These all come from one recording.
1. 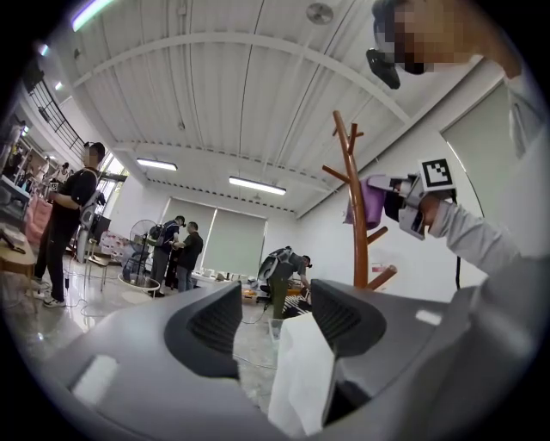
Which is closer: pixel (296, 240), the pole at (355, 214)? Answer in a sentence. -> The pole at (355, 214) is closest.
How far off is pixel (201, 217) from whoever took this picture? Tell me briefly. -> Somewhere near 3.75m.
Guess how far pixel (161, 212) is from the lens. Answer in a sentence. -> I'd say 3.26m.
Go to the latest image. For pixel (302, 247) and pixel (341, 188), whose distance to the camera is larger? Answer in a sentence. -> It's pixel (302, 247).
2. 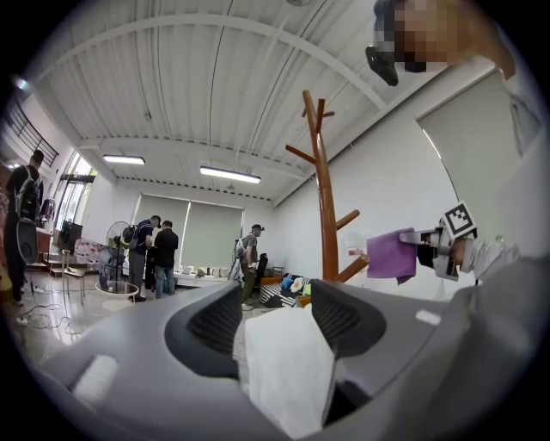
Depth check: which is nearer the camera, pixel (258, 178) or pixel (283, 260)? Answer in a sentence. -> The closer one is pixel (258, 178).
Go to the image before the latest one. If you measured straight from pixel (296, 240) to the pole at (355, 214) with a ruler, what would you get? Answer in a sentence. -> My estimate is 4.00m.
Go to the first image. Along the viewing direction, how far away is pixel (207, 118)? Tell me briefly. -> Maybe 1.54m.
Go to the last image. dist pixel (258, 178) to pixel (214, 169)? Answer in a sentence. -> I get 0.83m.
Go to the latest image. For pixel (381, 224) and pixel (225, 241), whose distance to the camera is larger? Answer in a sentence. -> I think pixel (225, 241).
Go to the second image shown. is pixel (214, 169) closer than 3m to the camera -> Yes
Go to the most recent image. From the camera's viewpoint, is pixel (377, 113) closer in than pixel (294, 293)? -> Yes
